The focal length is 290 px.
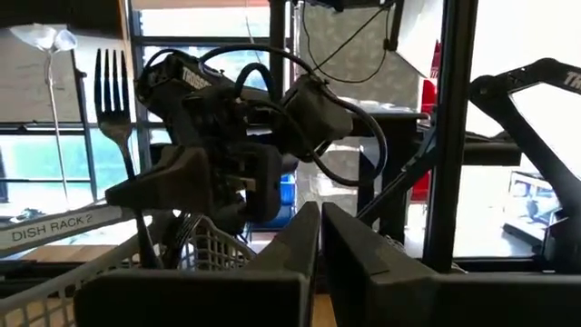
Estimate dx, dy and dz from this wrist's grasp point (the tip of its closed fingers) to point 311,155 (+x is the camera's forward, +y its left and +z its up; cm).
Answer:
(20.4, -1.0, 3.0)

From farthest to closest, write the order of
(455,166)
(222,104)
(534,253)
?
(534,253)
(455,166)
(222,104)

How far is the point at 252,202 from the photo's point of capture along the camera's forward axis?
241mm

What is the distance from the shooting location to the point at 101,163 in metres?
2.788

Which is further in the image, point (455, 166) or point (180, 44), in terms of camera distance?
point (180, 44)

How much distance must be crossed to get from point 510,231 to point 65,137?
4.003 meters

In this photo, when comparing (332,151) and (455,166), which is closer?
(455,166)

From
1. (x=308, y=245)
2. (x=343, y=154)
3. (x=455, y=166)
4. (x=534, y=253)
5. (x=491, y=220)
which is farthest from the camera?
(x=491, y=220)

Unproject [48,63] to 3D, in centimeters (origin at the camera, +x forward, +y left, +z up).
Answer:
(247.1, 208.1, 87.5)

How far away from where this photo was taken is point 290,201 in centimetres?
235.9

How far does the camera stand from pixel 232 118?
0.277 m

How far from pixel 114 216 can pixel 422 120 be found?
2.432ft

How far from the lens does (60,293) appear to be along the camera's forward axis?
227mm

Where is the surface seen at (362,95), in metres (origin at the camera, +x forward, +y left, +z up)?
(2.121, -0.501, 0.507)

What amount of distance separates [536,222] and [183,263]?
2.887 m

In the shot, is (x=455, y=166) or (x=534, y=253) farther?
(x=534, y=253)

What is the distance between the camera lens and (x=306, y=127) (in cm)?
29.8

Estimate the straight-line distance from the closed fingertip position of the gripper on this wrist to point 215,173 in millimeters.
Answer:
172

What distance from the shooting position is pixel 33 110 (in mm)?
2583

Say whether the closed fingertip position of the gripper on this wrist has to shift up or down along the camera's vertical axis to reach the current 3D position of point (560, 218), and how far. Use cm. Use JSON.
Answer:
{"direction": "down", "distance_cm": 6.9}

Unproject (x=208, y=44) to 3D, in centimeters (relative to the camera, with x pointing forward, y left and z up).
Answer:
(277.8, 80.6, 115.0)

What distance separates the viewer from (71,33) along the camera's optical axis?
95.02 inches

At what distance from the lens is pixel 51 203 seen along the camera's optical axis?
2.759 meters

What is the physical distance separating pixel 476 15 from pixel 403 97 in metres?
1.831

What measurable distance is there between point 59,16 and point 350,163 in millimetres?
2717

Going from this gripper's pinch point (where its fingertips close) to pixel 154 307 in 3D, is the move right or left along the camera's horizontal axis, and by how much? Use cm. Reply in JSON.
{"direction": "left", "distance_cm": 2.7}

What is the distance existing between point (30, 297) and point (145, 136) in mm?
2977
